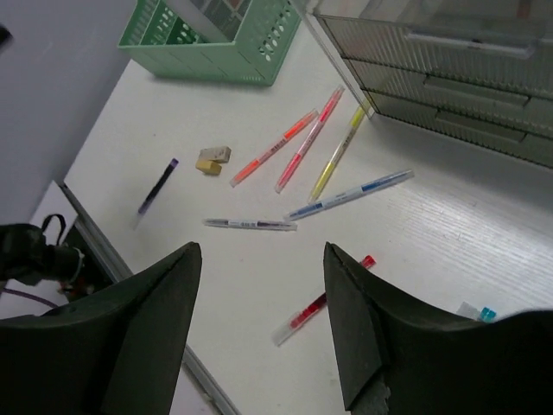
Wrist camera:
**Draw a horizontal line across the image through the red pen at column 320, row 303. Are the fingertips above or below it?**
In the image, the fingertips are above the red pen at column 320, row 303.

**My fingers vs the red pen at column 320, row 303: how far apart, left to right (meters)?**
Best guess: 0.051 m right.

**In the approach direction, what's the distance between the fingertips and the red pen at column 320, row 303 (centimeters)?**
Roughly 6.9 cm.

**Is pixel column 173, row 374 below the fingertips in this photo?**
Yes.

